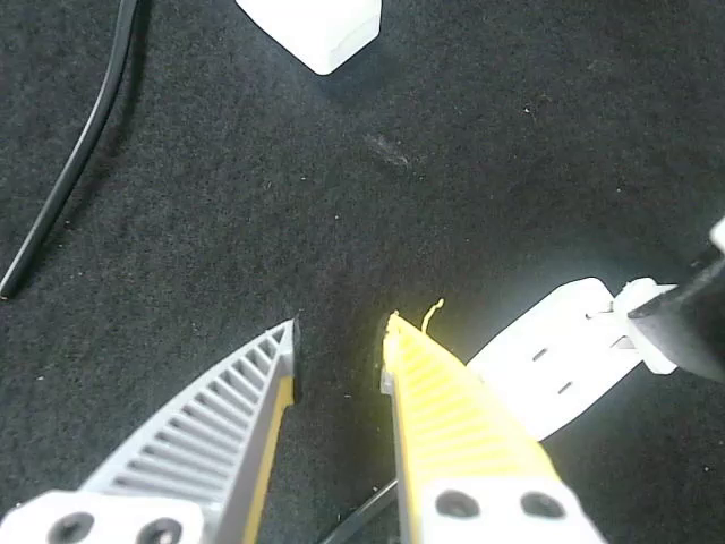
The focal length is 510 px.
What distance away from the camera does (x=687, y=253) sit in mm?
192

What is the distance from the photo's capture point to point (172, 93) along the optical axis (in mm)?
182

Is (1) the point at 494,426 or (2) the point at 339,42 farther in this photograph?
(2) the point at 339,42

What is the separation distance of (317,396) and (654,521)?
0.378 feet

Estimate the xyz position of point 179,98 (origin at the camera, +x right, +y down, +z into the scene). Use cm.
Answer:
(-5.9, -5.8, 18.2)

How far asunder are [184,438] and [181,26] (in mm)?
158

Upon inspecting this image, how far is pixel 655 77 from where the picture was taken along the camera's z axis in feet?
0.694

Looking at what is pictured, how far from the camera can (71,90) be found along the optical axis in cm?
17.7

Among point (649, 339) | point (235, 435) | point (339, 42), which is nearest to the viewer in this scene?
point (235, 435)

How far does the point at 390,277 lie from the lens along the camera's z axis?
175 millimetres

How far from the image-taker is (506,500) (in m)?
0.073

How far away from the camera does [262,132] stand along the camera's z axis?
7.17 inches

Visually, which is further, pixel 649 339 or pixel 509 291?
pixel 509 291

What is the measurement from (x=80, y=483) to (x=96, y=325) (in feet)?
0.148

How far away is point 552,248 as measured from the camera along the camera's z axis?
0.608 feet

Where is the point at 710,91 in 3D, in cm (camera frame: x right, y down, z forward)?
(15.0, -7.2, 21.3)

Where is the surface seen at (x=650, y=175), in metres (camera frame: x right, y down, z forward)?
(0.116, -0.034, 0.199)

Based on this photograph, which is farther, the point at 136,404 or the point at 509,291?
the point at 509,291

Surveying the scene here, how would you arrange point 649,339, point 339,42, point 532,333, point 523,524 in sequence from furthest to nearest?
point 339,42 > point 532,333 > point 649,339 > point 523,524

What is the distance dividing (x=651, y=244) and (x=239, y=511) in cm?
17.5

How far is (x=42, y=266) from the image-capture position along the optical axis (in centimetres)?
16.1

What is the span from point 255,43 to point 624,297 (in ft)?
0.496

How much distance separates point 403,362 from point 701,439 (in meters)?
0.132
